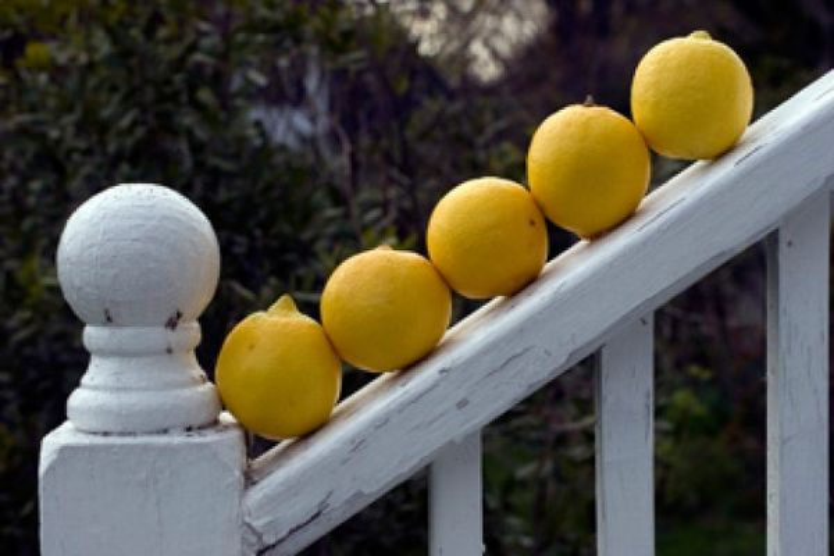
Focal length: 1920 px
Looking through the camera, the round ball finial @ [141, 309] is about 100.3 centimeters away.
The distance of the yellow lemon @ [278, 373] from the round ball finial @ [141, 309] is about 8.0 centimeters.
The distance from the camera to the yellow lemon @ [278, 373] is 101.5 centimeters.
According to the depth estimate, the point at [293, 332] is 102.8 centimeters from the camera.
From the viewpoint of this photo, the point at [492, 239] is 102.6 centimeters away.
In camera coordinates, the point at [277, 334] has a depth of 102.4 centimeters.
